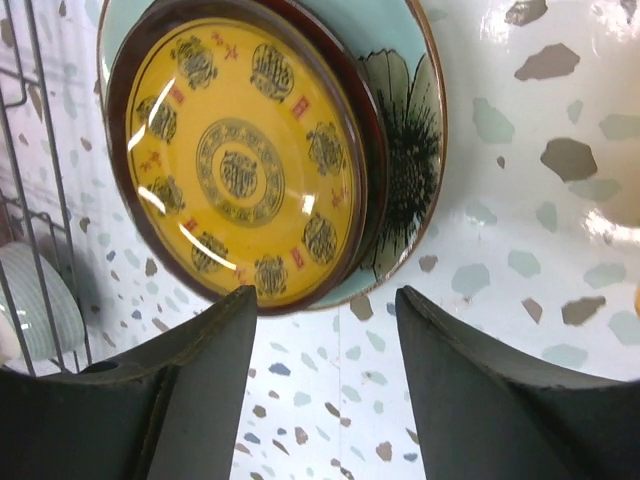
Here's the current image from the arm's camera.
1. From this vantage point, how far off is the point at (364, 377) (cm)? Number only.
25.6
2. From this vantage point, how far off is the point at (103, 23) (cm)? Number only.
20.1
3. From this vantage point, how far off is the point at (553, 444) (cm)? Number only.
5.1
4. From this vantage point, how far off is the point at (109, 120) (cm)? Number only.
20.7
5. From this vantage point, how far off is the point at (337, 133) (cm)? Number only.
15.9
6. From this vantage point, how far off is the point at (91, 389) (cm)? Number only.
4.7
